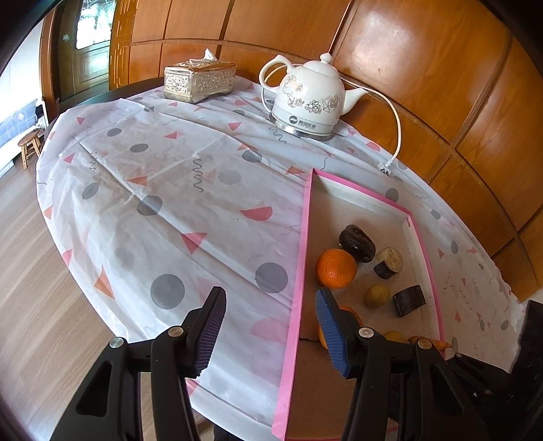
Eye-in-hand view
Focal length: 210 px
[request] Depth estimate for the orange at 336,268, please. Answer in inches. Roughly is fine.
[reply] 7
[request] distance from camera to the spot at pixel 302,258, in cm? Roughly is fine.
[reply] 18
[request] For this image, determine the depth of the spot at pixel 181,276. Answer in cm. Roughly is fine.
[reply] 17
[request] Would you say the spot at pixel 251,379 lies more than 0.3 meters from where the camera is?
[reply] no
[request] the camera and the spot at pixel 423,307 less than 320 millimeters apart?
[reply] yes
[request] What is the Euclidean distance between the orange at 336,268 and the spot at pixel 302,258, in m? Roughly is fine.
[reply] 0.03
